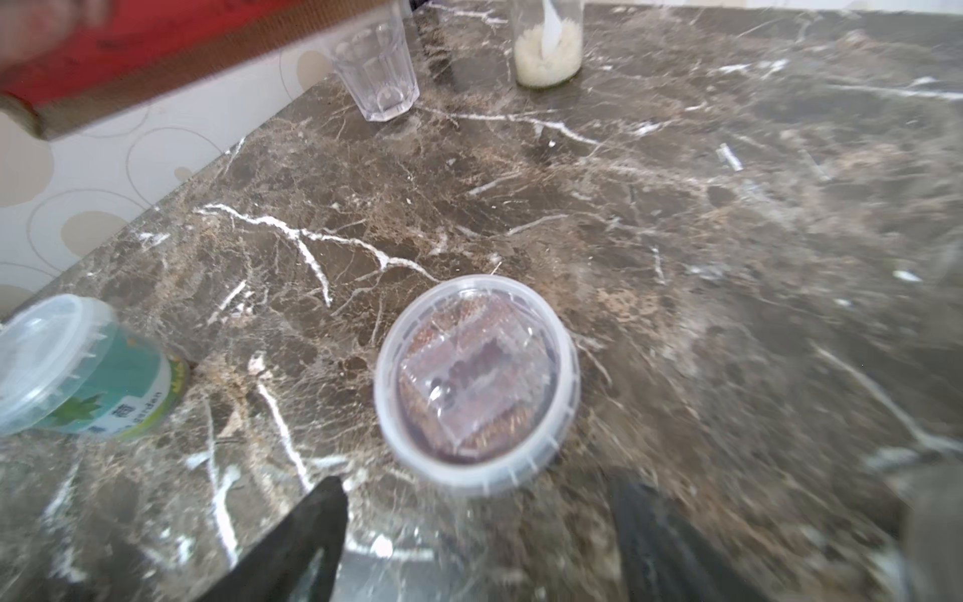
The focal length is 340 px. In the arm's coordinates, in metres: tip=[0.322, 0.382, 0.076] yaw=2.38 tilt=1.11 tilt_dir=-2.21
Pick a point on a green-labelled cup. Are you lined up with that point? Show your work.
Green-labelled cup: at (89, 369)
Spot straight below the gripper: (514, 515)
Offset right in the picture ≈ -0.209 m
Offset up in the picture ≈ 0.057 m
Picture right, in the arm's axes = (cos(yaw), sin(yaw)) = (cos(2.38), sin(2.38)) = (-0.724, 0.690)
Picture up, in the arm's axes = (-sin(yaw), cos(yaw)) = (-0.690, -0.724)
Move = offset right × picture right + offset up × picture up = -0.209 × (-0.724, 0.690) + 0.057 × (-0.690, -0.724) = (0.112, -0.185) m
Target = tip + move = (0.322, 0.382) + (0.112, -0.185) = (0.434, 0.197) m
Length of the move = √(0.112² + (-0.185)²) = 0.216 m
Lined up (within 0.02 m)? 0.216 ≥ 0.02, so no
